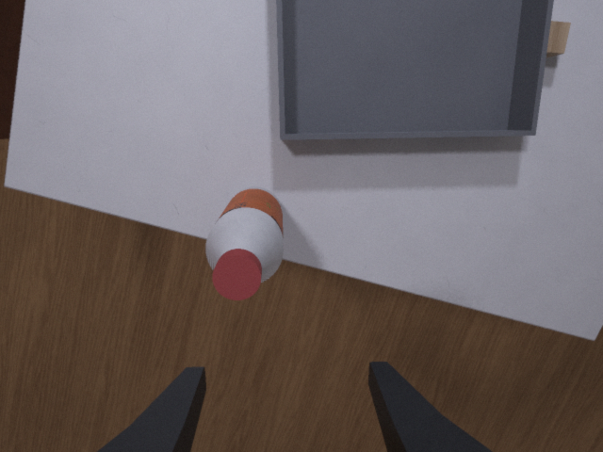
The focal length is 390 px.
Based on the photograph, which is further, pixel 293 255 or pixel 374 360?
pixel 374 360

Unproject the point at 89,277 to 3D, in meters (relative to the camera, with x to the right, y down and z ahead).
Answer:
(-0.691, 0.167, 1.252)

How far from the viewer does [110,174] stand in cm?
39.6

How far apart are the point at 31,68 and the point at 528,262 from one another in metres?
0.560

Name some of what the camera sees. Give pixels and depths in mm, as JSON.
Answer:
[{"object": "bottle", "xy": [246, 242], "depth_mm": 259}]

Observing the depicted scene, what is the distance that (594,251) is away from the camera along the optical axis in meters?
0.448

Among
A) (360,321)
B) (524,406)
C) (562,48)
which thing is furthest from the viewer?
(524,406)

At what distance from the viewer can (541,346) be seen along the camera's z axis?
1.410 meters

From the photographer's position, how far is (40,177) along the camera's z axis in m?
0.393

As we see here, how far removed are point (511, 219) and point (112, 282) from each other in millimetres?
1204

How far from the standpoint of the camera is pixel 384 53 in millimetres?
378

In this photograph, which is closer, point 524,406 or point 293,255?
point 293,255

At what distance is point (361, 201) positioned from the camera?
0.418 meters

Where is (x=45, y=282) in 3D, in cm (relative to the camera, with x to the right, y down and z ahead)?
(-82.9, 18.5, 124.9)

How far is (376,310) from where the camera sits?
1.337 m

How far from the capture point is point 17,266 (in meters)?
1.229

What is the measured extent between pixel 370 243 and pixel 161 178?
0.235m

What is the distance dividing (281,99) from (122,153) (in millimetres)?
175
